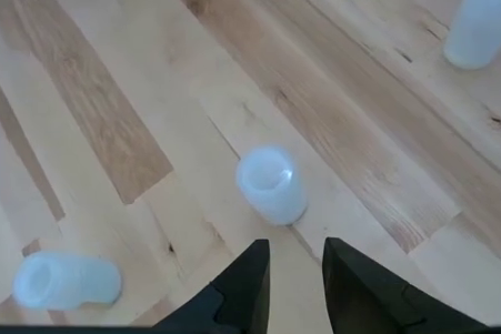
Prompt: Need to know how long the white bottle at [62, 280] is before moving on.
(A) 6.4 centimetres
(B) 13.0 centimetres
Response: A

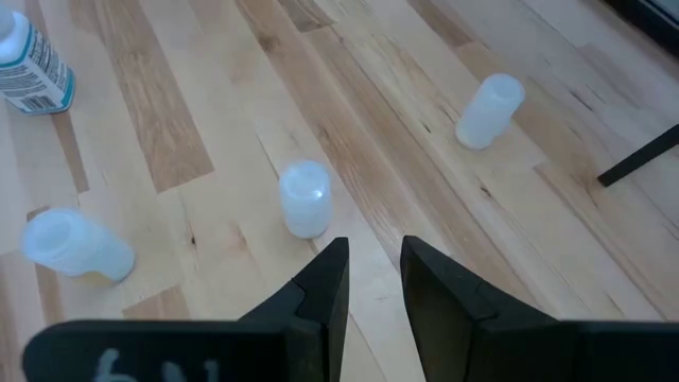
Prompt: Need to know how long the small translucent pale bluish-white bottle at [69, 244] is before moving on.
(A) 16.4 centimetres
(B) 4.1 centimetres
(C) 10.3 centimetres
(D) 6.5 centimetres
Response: D

